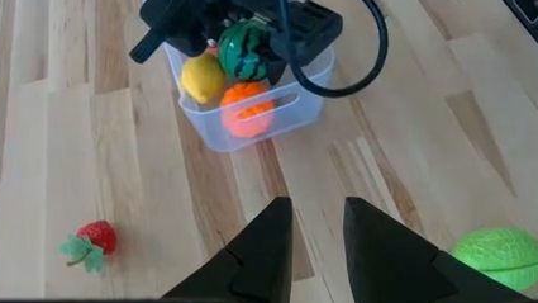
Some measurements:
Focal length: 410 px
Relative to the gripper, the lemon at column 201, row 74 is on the left.
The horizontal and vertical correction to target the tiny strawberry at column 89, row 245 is seventeen centimetres left and thirteen centimetres down.
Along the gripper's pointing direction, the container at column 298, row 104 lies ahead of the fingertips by twenty-seven centimetres.
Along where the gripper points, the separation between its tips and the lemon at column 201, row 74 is twenty-six centimetres.
